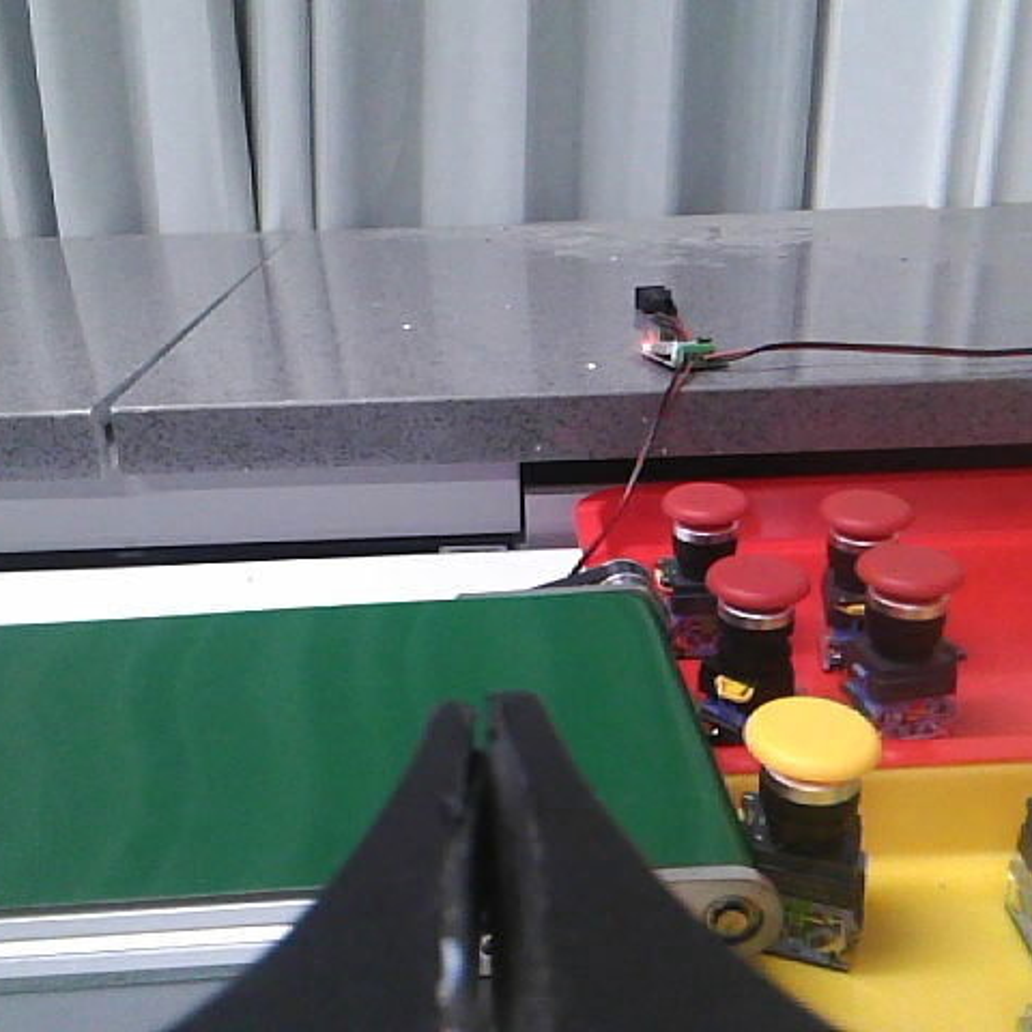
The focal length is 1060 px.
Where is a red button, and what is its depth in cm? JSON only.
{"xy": [747, 581], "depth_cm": 39.8}
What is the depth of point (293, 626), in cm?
39.6
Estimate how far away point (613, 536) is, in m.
0.59
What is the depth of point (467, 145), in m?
1.19
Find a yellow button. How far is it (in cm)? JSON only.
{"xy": [813, 740], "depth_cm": 30.8}
